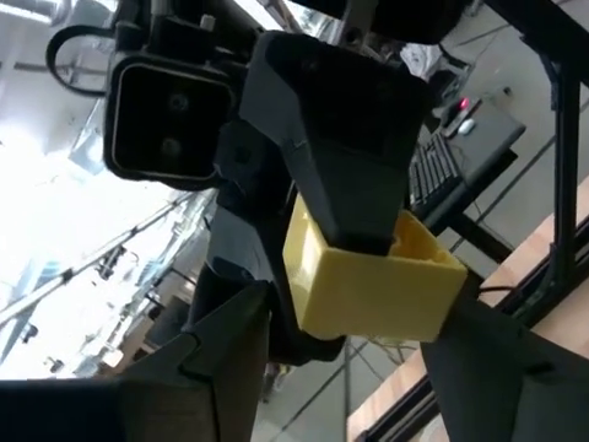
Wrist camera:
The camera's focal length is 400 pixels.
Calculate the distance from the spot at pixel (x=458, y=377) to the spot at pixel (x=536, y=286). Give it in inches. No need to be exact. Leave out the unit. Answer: 25
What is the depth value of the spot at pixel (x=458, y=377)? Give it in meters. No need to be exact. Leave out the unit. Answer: 0.08
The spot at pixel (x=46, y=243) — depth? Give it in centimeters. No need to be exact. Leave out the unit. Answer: 414
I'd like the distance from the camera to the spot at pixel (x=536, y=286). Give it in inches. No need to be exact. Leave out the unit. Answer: 24
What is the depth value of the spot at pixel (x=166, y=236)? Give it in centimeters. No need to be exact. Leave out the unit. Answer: 490
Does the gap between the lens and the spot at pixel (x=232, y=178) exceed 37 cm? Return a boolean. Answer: false
